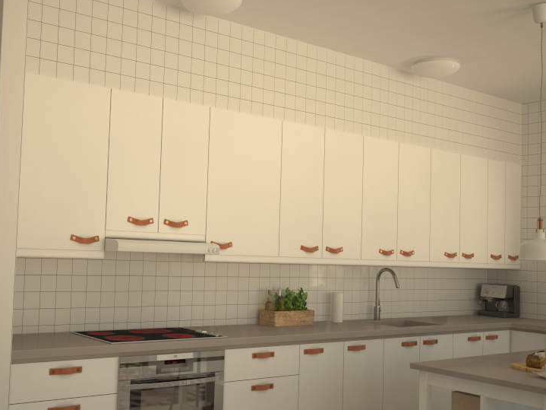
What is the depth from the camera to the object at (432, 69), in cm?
505.3
